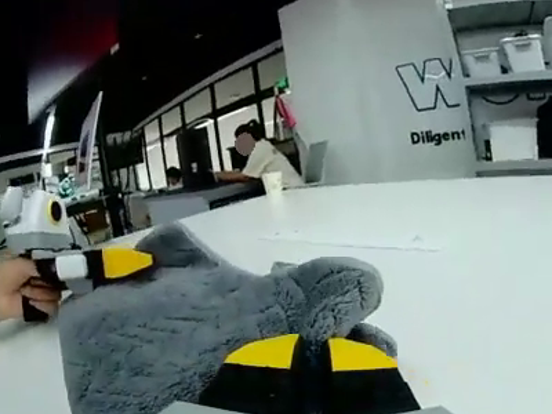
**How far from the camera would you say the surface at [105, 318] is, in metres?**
0.165m.

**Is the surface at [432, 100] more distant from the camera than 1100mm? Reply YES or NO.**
YES.

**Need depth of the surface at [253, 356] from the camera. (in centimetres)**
9.0cm.

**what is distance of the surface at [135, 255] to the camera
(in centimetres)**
24.4cm.

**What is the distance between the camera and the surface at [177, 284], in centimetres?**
22.6cm.

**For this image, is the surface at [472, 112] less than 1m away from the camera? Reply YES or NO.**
NO.

